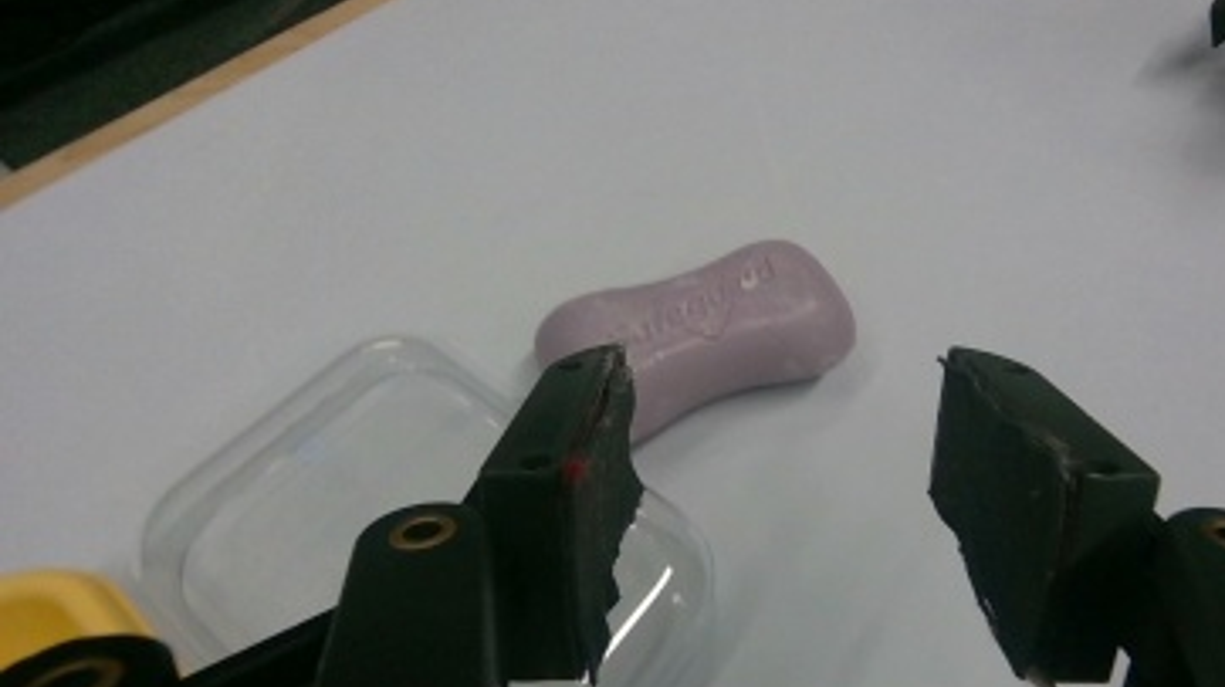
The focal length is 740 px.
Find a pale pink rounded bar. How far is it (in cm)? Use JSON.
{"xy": [736, 326], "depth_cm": 21.0}
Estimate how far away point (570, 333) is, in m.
0.206
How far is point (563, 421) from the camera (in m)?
0.087
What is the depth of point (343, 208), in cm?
28.0
